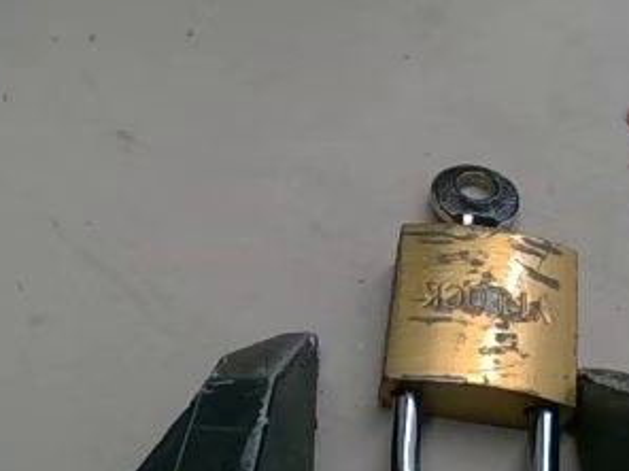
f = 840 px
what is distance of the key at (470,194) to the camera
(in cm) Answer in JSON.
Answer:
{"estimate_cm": 12}
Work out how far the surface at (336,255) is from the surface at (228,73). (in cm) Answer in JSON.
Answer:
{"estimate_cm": 4}
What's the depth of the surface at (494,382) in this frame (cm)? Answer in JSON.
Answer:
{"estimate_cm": 10}
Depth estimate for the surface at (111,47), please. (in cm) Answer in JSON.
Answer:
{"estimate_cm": 14}
